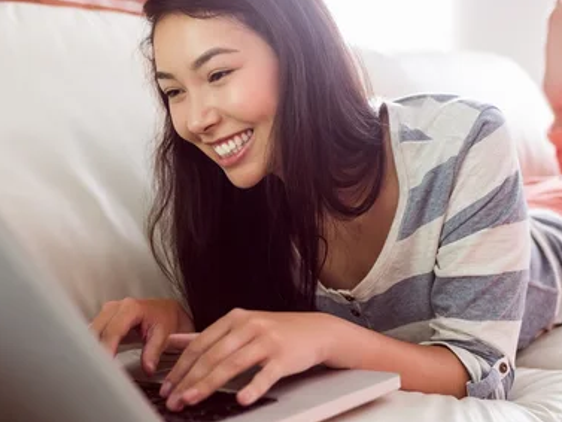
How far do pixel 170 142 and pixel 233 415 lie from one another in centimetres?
53

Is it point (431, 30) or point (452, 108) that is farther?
point (431, 30)

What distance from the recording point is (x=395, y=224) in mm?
1143

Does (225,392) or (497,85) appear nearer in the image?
(225,392)

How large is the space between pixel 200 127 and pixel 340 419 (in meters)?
0.37

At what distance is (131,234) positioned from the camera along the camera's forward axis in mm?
1261

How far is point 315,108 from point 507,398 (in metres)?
0.39

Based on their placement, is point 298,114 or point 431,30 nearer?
point 298,114

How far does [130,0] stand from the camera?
4307 mm

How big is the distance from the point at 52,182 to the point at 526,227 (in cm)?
56

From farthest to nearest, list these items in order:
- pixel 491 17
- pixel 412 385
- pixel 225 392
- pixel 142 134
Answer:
pixel 491 17, pixel 142 134, pixel 412 385, pixel 225 392

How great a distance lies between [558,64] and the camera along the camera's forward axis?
2.14 meters

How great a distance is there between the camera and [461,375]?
3.45 feet

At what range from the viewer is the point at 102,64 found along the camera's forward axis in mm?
1334

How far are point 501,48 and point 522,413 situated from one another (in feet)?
9.83

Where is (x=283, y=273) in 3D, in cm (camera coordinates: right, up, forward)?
(0, -8, 124)

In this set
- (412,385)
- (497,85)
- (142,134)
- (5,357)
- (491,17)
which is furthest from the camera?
(491,17)

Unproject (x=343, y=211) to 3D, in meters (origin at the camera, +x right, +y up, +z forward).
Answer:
(0.07, 0.00, 1.17)

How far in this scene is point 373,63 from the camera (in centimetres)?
193

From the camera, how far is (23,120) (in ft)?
3.90

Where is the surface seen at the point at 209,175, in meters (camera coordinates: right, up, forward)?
(-0.09, 0.04, 1.25)

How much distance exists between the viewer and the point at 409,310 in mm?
1188

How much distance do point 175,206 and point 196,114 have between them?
0.69 ft
